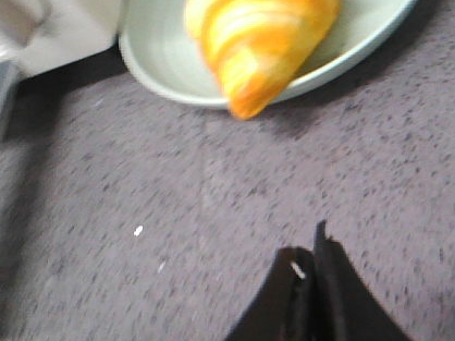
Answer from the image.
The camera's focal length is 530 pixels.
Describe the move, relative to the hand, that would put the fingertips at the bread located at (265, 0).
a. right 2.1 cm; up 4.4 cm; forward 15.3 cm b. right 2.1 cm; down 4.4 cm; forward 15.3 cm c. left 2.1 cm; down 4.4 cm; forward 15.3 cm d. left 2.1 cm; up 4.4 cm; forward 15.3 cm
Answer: d
